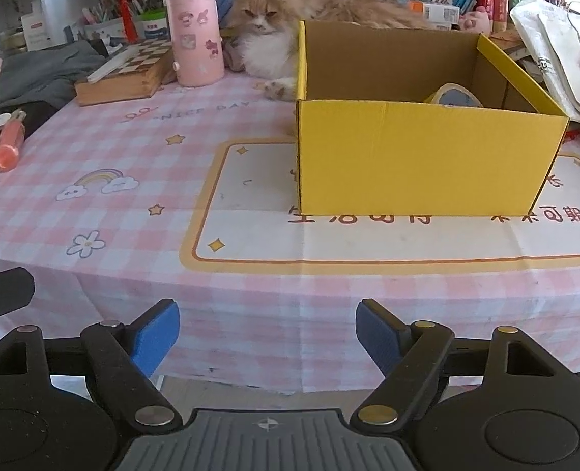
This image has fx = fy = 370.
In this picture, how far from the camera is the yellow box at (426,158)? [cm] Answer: 29 cm
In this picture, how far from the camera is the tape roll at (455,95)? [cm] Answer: 32 cm
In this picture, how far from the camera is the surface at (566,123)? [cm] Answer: 25 cm
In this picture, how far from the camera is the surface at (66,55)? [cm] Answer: 61 cm
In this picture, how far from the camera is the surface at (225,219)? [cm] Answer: 34 cm
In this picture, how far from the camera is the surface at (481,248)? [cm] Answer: 31 cm
